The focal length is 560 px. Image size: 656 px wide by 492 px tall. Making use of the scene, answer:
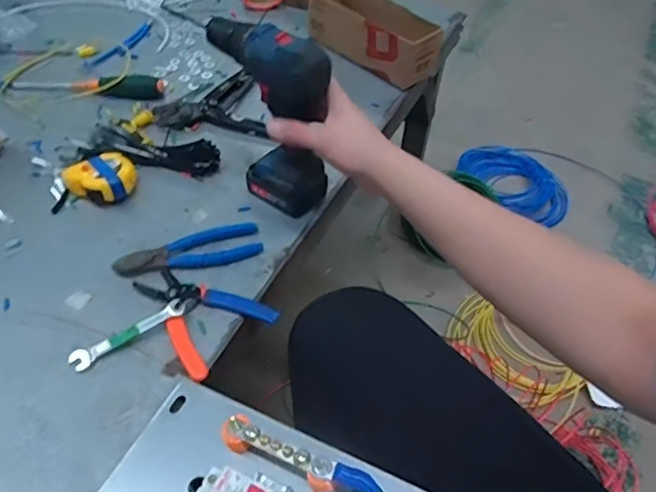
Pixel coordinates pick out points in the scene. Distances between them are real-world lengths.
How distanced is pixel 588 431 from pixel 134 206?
83.9 cm

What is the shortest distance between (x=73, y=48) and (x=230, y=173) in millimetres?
437

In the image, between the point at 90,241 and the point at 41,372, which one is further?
the point at 90,241

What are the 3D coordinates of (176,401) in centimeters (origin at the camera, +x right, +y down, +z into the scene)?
(-14.2, 14.7, 53.1)

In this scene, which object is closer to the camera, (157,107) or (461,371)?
(461,371)

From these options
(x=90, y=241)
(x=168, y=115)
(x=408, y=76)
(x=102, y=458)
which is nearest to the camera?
(x=102, y=458)

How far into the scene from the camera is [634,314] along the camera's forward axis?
0.423 metres

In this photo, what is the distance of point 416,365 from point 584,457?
616 millimetres

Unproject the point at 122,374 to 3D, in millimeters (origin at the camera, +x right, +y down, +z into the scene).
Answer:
(-206, 129, 568)

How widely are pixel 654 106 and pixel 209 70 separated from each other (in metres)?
1.785

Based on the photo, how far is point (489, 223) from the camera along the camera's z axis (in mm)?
500

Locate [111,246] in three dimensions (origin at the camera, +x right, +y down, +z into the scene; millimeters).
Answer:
(-256, 0, 671)

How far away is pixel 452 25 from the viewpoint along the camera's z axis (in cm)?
110.4

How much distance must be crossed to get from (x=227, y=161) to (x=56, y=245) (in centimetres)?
24.4

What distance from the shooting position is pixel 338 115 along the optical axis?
1.917 ft

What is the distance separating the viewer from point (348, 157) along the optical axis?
55.2 centimetres

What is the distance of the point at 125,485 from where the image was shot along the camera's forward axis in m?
0.485

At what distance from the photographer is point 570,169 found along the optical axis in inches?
59.54

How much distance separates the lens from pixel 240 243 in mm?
669

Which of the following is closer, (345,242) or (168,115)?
(168,115)

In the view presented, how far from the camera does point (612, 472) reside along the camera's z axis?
93.7 cm

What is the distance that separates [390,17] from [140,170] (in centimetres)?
50.5

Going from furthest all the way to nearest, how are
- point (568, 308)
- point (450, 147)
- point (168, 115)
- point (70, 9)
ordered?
1. point (450, 147)
2. point (70, 9)
3. point (168, 115)
4. point (568, 308)
